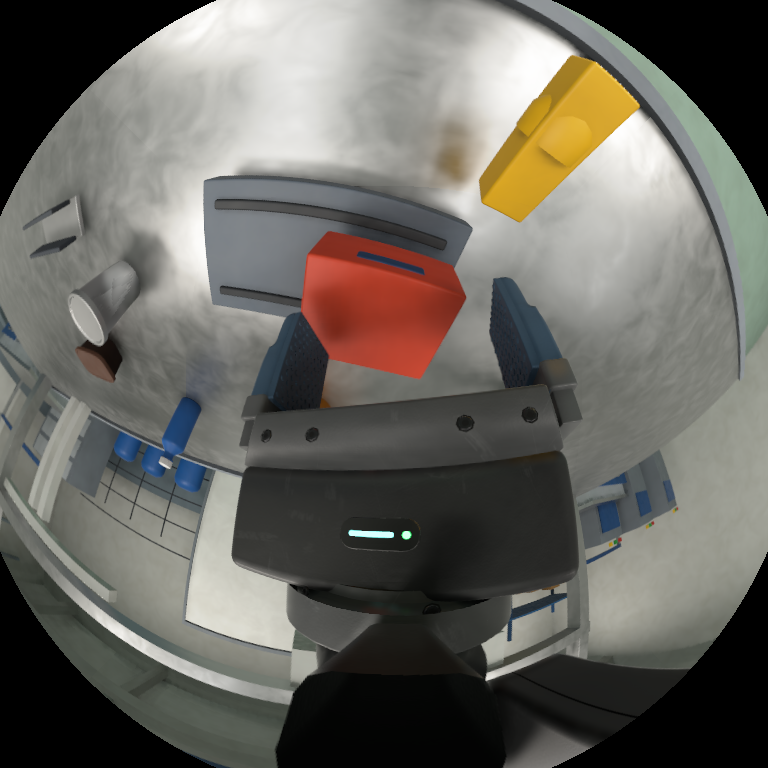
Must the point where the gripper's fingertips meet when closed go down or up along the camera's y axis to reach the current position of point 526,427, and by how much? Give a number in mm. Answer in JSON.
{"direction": "down", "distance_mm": 44}

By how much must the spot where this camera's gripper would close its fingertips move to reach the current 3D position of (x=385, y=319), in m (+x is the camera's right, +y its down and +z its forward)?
(-0.007, -0.004, 0.017)

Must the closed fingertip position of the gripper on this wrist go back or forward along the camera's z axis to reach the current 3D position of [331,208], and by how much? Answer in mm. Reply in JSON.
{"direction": "forward", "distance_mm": 22}

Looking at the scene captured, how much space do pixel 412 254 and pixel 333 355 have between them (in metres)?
0.09

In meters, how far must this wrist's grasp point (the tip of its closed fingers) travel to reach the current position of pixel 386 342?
0.03

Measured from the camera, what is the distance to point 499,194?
9.7 centimetres

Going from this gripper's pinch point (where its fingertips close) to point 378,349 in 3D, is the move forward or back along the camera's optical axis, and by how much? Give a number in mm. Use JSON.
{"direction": "forward", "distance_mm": 36}

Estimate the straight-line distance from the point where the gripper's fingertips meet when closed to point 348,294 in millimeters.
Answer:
32

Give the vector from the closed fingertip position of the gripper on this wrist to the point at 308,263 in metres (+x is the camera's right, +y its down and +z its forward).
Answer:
(-0.048, -0.030, -0.009)

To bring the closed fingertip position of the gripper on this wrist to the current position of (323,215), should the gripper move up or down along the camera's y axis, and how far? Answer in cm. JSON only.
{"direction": "up", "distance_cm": 8.8}

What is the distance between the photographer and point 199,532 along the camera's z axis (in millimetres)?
2310

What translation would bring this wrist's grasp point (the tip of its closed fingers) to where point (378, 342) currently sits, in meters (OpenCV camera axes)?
(-0.012, 0.007, 0.031)

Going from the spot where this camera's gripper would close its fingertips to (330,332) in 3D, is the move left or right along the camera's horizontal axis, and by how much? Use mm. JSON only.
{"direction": "left", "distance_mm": 42}

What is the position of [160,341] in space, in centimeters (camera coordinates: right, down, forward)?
(-37.0, -7.0, 29.8)

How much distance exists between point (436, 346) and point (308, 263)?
9.2cm

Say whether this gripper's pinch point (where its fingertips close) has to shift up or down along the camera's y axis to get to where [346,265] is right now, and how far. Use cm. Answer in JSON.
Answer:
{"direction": "up", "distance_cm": 2.7}

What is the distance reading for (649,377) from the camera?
0.986 feet

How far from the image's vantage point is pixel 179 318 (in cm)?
26.6

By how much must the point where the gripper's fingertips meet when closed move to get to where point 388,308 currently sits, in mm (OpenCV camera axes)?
(-6, -9, 11)

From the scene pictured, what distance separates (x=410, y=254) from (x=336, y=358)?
86 mm
